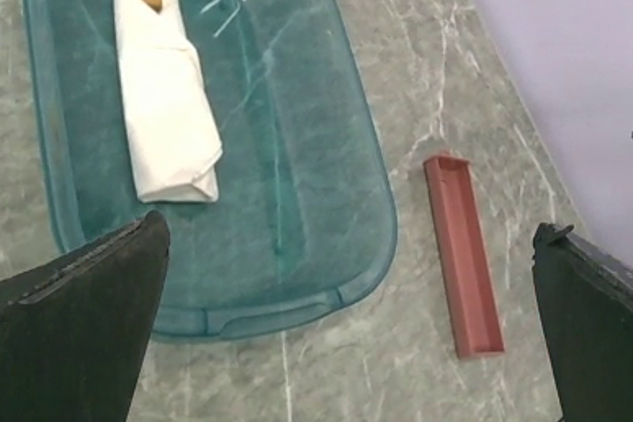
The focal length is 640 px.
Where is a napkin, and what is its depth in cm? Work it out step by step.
Pixel: (170, 128)
Edge pixels: (122, 98), (203, 85)
Size in pixels = √((203 - 122)² + (98 - 85)²) = 82 px
Physical size ≈ 6.3 cm
Depth = focal length · physical size / size in pixels = 640 · 6.3 / 82 = 49.2 cm
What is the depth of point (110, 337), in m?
0.118
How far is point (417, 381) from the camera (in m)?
0.557
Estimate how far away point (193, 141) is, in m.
0.483
